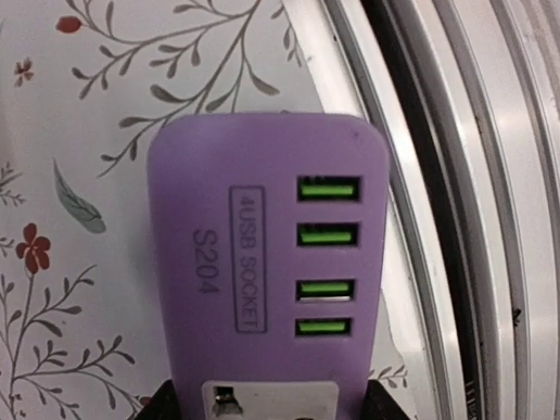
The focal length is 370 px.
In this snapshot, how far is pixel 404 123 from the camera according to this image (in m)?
0.138

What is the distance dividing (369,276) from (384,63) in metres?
0.092

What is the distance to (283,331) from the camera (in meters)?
0.080

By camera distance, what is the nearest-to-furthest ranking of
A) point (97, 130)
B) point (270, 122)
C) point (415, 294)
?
point (270, 122) < point (97, 130) < point (415, 294)

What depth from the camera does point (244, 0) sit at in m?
0.117

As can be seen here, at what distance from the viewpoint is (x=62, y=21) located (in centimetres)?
11.2

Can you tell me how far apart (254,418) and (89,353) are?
0.081 metres

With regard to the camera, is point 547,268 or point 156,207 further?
point 547,268

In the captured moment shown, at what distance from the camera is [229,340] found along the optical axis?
0.262 ft

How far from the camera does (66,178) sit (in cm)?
11.9

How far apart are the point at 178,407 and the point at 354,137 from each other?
0.079 metres

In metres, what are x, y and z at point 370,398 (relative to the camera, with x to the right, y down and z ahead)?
(0.023, 0.048, 0.084)

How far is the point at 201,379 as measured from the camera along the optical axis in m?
0.082

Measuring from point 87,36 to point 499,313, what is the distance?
0.201 meters

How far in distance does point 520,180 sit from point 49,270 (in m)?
0.192

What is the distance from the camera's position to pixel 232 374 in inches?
3.23

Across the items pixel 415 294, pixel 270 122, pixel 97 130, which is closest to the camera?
pixel 270 122

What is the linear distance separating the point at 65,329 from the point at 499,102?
196mm

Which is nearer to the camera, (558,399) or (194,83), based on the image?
(194,83)

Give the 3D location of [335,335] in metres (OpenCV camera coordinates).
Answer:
(0.013, 0.029, 0.081)

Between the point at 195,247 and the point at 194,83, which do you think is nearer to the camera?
the point at 195,247

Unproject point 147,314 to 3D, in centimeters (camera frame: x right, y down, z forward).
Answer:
(-4.9, 3.9, 12.7)

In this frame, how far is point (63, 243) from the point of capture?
122mm
